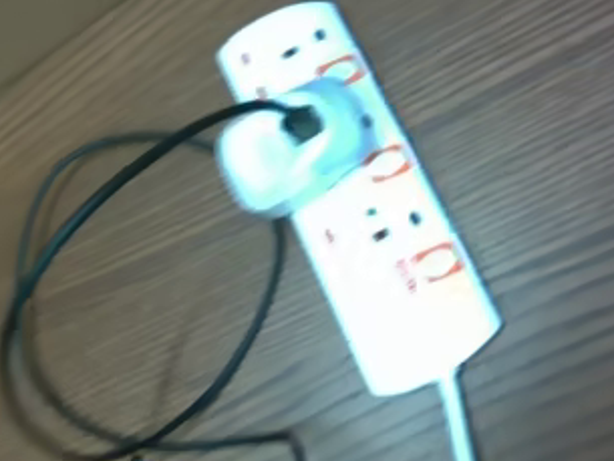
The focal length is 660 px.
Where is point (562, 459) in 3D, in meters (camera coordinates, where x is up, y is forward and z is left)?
(-0.106, 0.320, -0.116)

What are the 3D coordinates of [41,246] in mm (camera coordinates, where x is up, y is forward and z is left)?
(-10, 413, 176)

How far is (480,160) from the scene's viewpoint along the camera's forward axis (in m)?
0.352

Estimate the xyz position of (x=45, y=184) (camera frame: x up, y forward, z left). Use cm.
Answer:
(3.2, 42.0, 17.6)

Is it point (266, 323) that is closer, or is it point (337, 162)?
point (337, 162)

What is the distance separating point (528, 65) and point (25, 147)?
31.1 centimetres

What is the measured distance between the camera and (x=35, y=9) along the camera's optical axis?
0.396 metres

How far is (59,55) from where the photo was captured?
43.4cm

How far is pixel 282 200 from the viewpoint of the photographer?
13.00 inches

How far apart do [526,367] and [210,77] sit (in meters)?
0.237

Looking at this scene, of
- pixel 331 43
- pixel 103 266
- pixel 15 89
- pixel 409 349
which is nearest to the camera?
pixel 409 349

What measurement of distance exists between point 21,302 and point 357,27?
0.889ft

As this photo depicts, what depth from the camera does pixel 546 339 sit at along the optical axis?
0.330m

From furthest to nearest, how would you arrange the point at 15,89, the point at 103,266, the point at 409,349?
the point at 15,89
the point at 103,266
the point at 409,349

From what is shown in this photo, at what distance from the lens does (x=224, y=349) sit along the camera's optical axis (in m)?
0.370

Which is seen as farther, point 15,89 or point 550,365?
point 15,89

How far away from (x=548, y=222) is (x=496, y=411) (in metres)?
0.094

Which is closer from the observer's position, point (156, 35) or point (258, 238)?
point (258, 238)

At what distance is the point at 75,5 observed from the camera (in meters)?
0.410

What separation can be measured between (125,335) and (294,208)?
0.136m

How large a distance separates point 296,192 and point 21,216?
209mm

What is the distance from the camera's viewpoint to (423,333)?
32.4 centimetres

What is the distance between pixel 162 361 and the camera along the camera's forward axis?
0.378 meters
